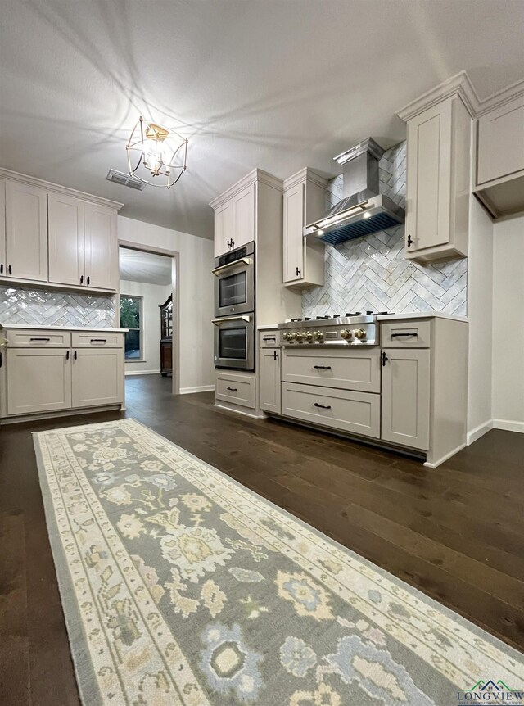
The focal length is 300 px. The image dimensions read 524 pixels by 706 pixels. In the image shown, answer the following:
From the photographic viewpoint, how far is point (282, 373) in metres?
2.86

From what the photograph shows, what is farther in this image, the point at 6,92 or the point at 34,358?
the point at 34,358

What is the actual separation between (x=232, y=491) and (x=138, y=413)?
2.18m

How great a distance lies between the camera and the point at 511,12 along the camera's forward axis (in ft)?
5.28

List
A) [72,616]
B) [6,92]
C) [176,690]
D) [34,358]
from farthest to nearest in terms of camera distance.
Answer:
[34,358] > [6,92] > [72,616] > [176,690]

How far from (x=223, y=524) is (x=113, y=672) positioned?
575 mm

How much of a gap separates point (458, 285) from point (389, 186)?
3.83 feet

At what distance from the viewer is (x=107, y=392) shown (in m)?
3.43

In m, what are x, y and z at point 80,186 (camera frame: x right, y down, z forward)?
(-2.06, -1.90, 3.45)

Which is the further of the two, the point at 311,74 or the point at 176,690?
the point at 311,74

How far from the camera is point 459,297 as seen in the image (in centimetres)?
230

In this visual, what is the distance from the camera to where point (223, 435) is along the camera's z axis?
2.44m

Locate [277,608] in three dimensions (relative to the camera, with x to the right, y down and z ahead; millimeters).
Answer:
(40, 673, 796)

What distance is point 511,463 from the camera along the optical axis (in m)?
1.89

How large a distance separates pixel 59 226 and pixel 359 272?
335cm

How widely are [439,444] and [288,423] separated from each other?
1.35 m

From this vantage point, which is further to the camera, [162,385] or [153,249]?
[162,385]

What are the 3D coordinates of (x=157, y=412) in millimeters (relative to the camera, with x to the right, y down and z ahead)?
(-1137, 647, 3297)

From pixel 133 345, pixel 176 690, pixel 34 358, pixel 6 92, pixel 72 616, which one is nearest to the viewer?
pixel 176 690

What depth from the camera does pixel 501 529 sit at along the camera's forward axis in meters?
1.19

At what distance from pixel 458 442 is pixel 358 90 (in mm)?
2568

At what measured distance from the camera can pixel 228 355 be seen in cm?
353

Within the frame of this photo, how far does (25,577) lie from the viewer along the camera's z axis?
93 cm
